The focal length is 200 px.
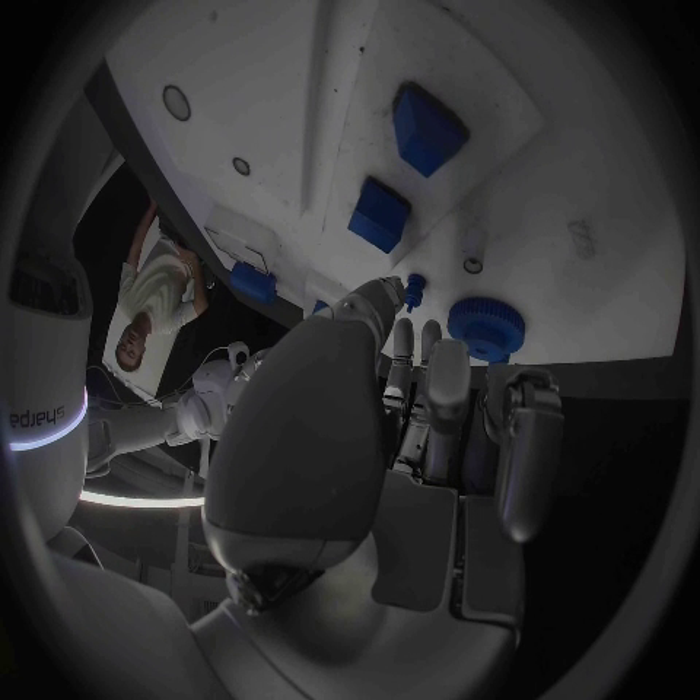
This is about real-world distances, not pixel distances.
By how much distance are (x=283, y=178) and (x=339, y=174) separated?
0.034 metres

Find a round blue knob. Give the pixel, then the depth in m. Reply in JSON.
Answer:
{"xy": [486, 323], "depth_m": 0.118}

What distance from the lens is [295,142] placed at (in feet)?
0.211

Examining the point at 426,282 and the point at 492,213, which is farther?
the point at 426,282

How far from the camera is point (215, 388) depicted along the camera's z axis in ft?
0.851

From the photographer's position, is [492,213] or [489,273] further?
[489,273]

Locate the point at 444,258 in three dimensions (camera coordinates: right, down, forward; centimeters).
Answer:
(5.5, -4.5, 10.5)

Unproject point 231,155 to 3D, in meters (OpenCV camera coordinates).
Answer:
(-0.068, -0.088, 0.076)

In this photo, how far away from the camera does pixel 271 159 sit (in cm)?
7.5

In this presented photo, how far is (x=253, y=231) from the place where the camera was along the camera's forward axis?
0.145 m

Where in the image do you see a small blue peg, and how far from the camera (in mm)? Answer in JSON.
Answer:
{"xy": [414, 288], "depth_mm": 131}

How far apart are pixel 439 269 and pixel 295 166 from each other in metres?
0.097

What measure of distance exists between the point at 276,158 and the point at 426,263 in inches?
3.93

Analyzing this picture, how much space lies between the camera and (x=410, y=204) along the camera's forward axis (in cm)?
7.5

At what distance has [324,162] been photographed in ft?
0.260

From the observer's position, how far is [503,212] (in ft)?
0.202

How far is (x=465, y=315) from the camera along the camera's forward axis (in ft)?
0.415

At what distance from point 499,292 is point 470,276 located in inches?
0.87

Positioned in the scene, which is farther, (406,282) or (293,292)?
(293,292)
